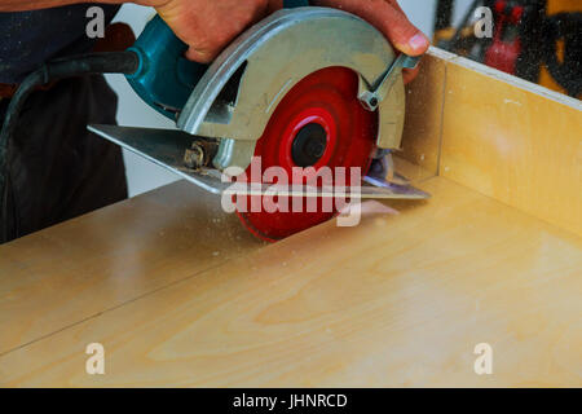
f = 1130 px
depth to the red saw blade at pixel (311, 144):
42.7 inches
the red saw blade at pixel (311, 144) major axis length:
7.2 inches
